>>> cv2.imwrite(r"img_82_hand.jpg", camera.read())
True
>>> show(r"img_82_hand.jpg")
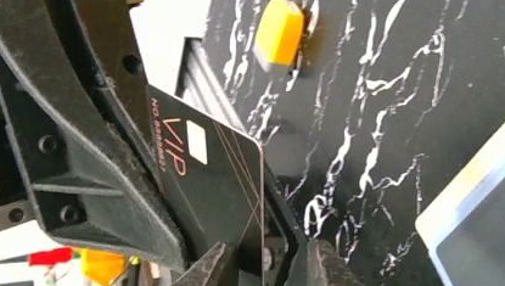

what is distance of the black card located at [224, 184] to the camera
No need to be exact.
approx. 14 cm
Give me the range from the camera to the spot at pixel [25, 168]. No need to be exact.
approx. 21 cm
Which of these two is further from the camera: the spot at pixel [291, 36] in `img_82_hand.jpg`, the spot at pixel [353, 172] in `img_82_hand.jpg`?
the spot at pixel [291, 36] in `img_82_hand.jpg`
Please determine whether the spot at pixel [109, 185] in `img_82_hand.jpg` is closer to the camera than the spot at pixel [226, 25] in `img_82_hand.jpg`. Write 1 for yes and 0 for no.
1
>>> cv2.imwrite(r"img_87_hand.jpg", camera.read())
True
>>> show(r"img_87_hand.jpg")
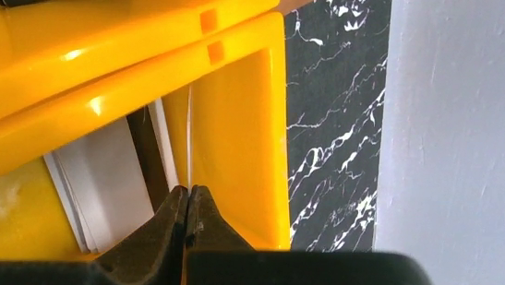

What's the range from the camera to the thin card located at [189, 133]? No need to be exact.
approx. 20 cm
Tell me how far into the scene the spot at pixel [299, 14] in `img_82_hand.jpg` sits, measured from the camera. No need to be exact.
approx. 42 cm
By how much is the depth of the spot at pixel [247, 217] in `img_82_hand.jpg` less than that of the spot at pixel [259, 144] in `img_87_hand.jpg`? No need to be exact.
3 cm
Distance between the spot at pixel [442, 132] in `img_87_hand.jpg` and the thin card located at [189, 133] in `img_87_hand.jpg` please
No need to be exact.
approx. 33 cm
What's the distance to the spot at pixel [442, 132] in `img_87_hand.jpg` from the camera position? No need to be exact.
approx. 44 cm
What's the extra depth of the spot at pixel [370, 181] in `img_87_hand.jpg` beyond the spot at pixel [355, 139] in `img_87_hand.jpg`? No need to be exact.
approx. 7 cm
